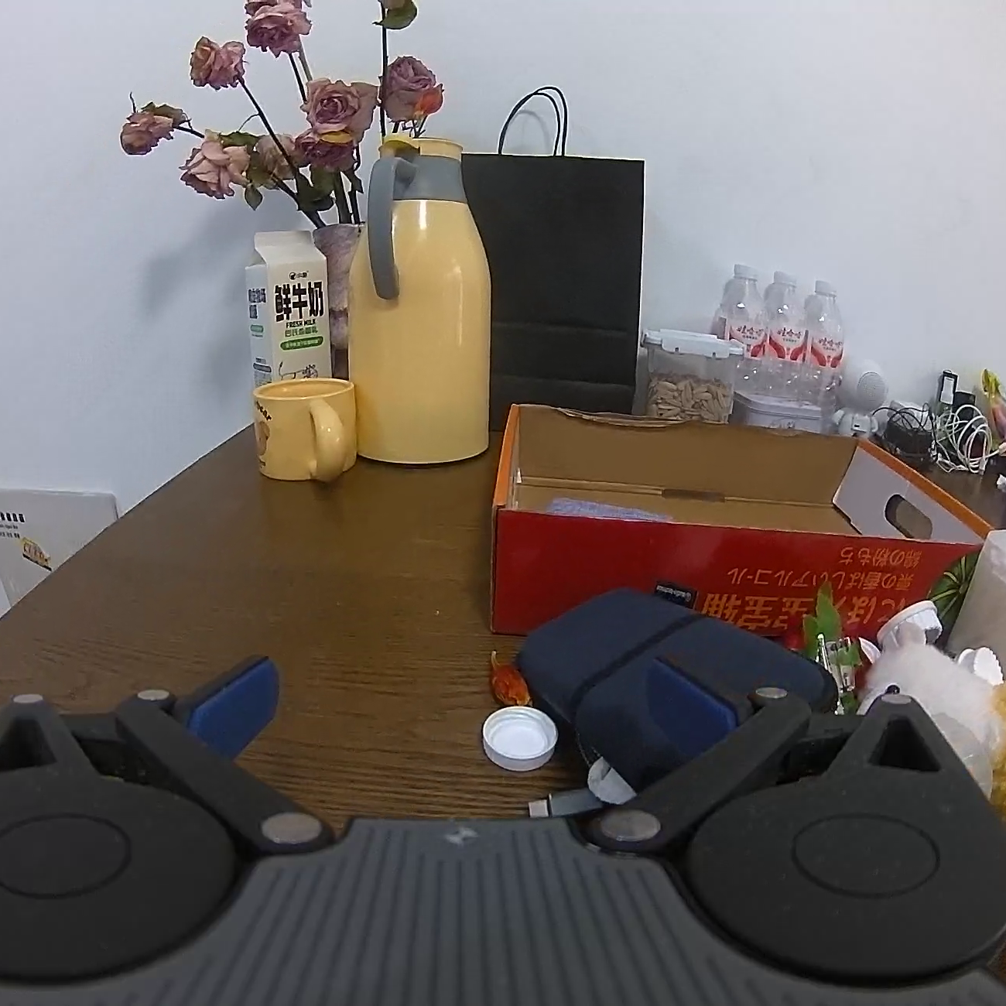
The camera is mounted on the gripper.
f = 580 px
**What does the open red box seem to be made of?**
It seems to be made of cardboard.

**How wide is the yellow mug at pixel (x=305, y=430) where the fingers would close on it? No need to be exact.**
9 cm

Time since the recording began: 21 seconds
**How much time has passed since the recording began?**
21 seconds

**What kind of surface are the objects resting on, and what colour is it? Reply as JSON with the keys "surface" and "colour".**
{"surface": "wooden table", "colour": "dark brown"}

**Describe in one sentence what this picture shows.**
A gripper faces a cluttered table holding a yellow jug and mug, dried roses, a dark shopping bag, an open red box and a dark zip case, among other items.

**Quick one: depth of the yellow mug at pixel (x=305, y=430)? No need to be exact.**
48 cm

